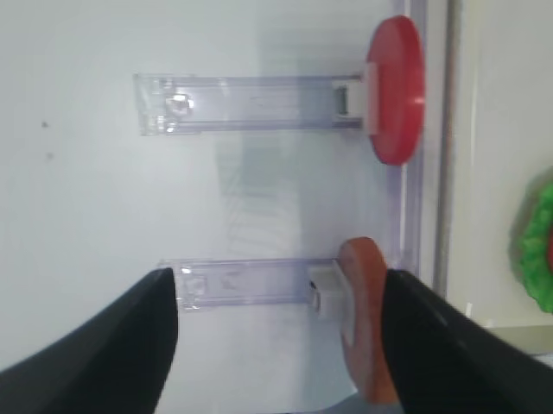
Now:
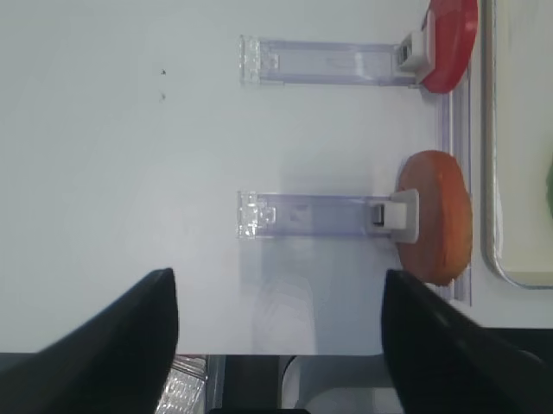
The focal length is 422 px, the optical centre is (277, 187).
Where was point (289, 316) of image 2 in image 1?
[226, 382]
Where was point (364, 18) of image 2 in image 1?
[297, 40]
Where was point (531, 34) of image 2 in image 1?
[513, 47]
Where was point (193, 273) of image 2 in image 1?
hidden
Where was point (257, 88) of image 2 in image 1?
[168, 141]
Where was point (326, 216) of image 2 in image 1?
[260, 281]
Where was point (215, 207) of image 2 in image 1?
[134, 281]
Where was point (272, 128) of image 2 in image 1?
[191, 189]
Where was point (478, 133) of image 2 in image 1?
[436, 178]
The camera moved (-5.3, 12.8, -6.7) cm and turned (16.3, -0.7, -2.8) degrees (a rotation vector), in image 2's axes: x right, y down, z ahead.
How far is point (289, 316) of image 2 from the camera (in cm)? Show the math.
Match in image 1: (226, 382)
Lens distortion: small
With the camera's turn undone = (226, 382) rotated by (-16.3, 0.7, 2.8) degrees = (207, 551)
Disparity in y = 551 - 316 = 235 px
Pixels from centre = 551 - 187 = 364 px
Depth = (focal length * move down - pixels from centre * move ahead) / disparity = (422 * 12.8 - 364 * (-6.7)) / 235 = (5401.6 - (-2438.8)) / 235 = 7840.4 / 235 = 33.4 cm
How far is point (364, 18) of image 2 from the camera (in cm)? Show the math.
Match in image 1: (297, 40)
Lens distortion: small
With the camera's turn undone = (297, 40) rotated by (-16.3, 0.7, 2.8) degrees = (305, 167)
Disparity in y = 167 - 18 = 149 px
Pixels from centre = 167 - 187 = -20 px
Depth = (focal length * move down - pixels from centre * move ahead) / disparity = (422 * 12.8 - (-20) * (-6.7)) / 149 = (5401.6 - 134) / 149 = 5267.6 / 149 = 35.4 cm
